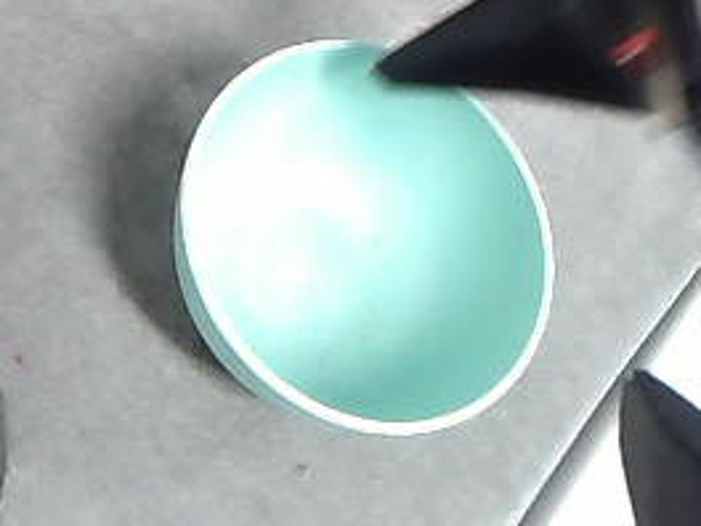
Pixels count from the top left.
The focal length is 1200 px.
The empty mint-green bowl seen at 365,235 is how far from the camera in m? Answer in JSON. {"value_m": 0.413}
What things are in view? A mint-green bowl, a grey surface and two dark gripper fingers.
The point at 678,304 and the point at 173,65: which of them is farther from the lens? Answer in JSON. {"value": "point at 678,304"}
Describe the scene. A round mint-green bowl with a pale rim sits empty on a grey surface, with bright light shining on its inside. Dark gripper fingers reach in from the right, one of them over the bowl's rim. The edge of the grey surface runs diagonally across the lower right, with a white area beyond it.
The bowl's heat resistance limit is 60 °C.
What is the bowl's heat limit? The bowl's heat resistance limit is 60 °C.
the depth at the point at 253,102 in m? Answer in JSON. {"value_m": 0.371}
